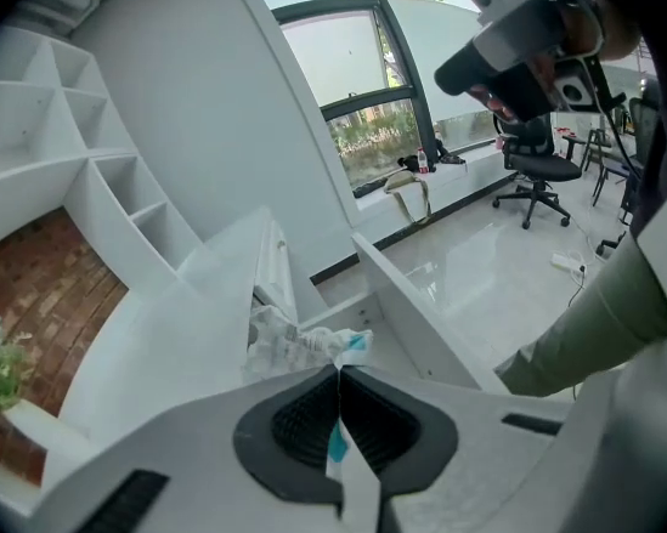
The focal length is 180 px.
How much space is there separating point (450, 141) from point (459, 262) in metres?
1.40

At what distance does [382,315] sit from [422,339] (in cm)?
16.6

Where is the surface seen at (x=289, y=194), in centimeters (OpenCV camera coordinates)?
(-26.2, -43.3, 105.7)

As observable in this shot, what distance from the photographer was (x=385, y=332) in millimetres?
328

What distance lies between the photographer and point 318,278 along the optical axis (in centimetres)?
144.1

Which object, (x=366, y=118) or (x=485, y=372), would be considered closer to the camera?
(x=485, y=372)

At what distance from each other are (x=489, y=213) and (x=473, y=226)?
0.881 feet

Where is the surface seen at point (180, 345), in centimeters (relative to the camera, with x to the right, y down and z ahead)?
(-24.7, 12.4, 23.1)

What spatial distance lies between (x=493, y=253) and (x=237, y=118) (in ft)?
5.83

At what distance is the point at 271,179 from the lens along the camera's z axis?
0.98 meters

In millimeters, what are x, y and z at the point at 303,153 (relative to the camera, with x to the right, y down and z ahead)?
(-175, -656, 971)

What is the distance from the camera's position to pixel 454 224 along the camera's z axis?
1.38 m

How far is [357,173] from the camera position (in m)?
1.46

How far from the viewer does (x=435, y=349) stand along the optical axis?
148 mm

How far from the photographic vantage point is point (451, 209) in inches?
57.04

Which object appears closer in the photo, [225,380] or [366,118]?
[225,380]

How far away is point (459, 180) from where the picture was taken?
1330mm

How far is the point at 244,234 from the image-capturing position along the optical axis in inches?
21.96

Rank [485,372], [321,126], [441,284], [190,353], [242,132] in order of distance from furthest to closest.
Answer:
[441,284], [321,126], [242,132], [190,353], [485,372]

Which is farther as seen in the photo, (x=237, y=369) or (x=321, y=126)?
(x=321, y=126)

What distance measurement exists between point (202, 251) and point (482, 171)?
7.323 ft

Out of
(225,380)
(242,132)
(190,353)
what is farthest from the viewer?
(242,132)

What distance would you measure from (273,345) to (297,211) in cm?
109.5
